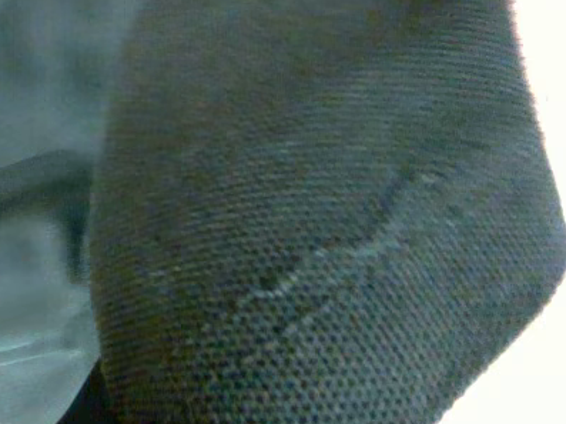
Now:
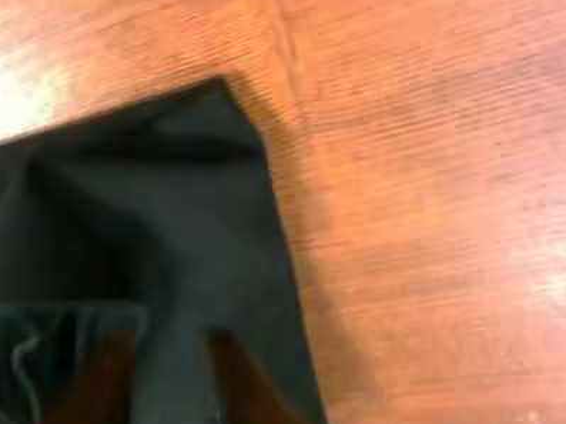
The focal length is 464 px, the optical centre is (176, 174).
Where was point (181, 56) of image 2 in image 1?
out of view
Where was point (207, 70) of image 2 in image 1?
out of view
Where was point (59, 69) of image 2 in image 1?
out of view
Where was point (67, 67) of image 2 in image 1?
out of view
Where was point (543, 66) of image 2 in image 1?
out of view
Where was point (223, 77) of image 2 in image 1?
out of view
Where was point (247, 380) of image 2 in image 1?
on the gripper
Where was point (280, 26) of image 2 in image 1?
out of view
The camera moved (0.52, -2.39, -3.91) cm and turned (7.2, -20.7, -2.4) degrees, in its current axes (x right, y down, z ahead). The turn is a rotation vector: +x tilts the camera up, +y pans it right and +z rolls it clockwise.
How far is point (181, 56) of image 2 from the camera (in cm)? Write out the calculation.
Same point in image 1: out of view, so can't triangulate
Estimated depth ≈ 16.0 cm
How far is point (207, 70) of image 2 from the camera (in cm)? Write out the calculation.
Same point in image 1: out of view, so can't triangulate
Estimated depth ≈ 16.0 cm
